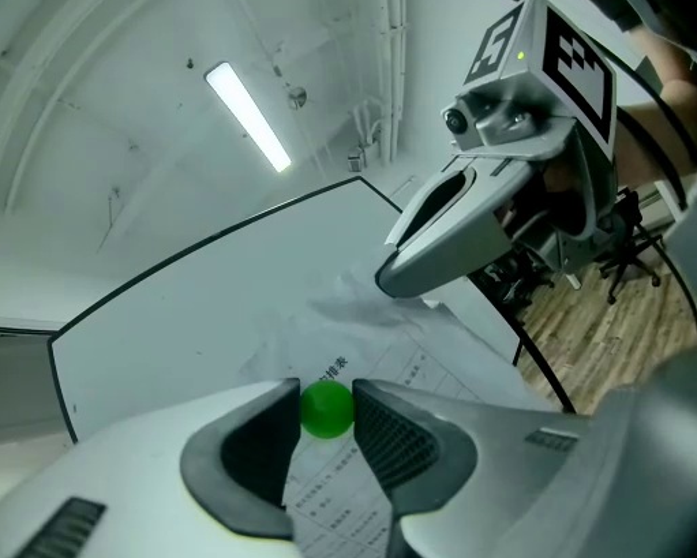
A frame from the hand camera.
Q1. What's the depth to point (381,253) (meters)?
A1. 0.14

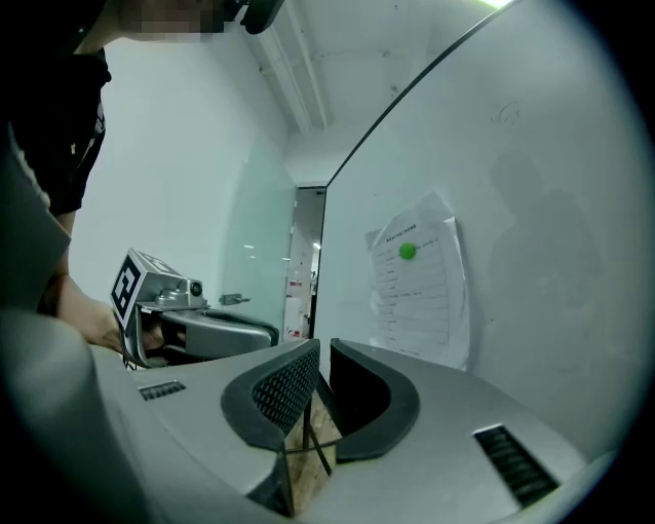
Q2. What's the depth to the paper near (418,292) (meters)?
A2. 0.23

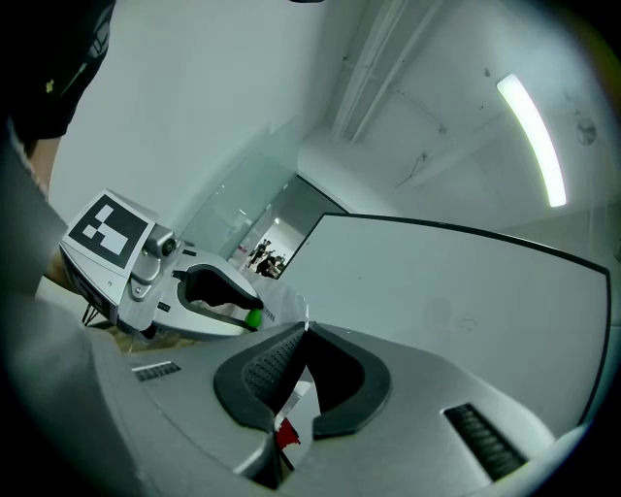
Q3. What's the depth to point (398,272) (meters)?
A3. 0.39

